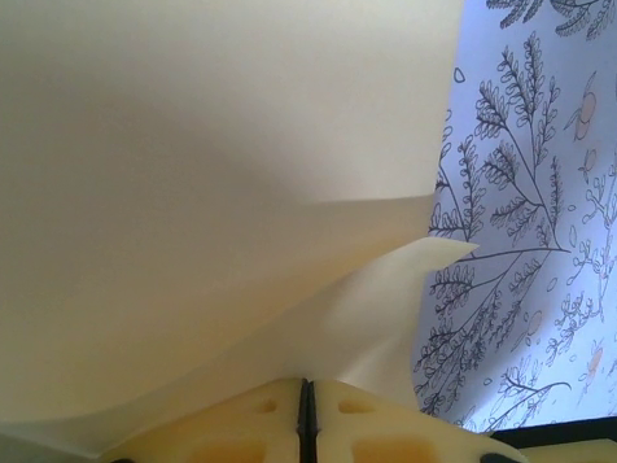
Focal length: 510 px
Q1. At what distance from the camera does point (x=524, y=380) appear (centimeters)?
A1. Approximately 17.9 centimeters

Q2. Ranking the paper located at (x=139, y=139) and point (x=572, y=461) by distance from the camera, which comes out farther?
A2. Point (x=572, y=461)

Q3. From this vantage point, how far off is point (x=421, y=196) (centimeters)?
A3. Approximately 10.3 centimeters

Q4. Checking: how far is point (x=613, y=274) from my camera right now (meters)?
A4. Approximately 0.214 meters

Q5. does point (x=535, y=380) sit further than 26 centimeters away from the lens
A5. Nope

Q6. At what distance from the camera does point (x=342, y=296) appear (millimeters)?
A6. Approximately 94 millimeters

